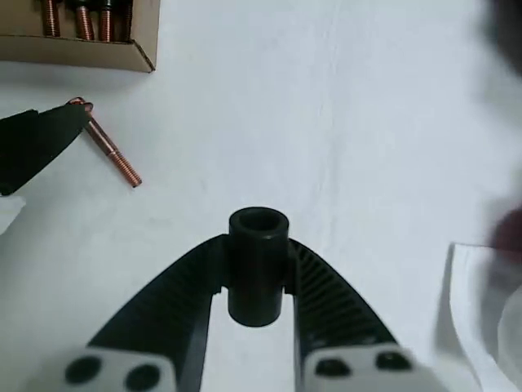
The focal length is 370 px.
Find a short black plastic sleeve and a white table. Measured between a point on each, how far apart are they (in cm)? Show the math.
Short black plastic sleeve: at (258, 262), depth ≈ 11.8 cm
White table: at (342, 122), depth ≈ 27.9 cm
Difference across the image ≈ 9.7 cm
Depth difference = 27.9 − 11.8 = 16.1 cm
Distance = √(difference across the image² + depth difference²) = √(9.7² + 16.1²) = 18.8 cm
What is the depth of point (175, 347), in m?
0.08
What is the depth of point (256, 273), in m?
0.12
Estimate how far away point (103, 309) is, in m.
0.27
